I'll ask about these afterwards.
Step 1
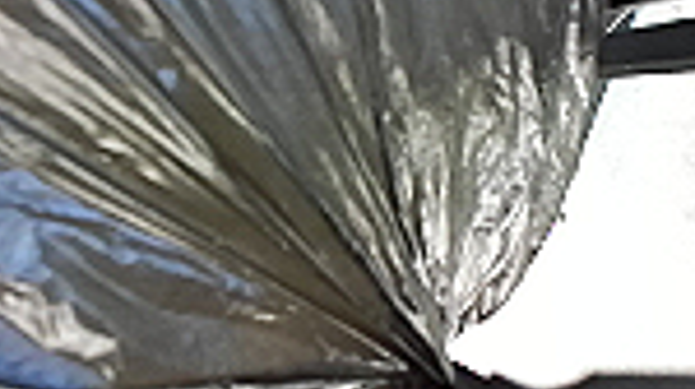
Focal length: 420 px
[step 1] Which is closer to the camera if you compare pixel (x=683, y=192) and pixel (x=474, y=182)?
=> pixel (x=474, y=182)
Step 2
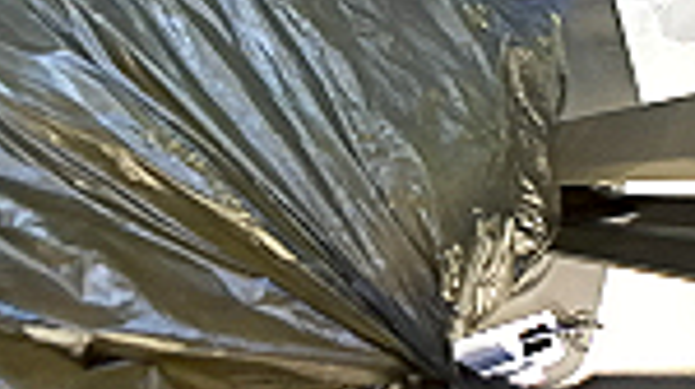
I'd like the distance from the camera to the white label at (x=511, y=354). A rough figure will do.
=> 46 cm
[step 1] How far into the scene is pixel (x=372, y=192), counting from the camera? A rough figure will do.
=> 13 cm
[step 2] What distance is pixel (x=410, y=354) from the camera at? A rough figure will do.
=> 13 cm
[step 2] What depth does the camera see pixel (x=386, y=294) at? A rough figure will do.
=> 13 cm
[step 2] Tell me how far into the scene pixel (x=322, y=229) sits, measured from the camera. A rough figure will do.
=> 13 cm
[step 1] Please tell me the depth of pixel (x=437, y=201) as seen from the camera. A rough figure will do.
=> 14 cm
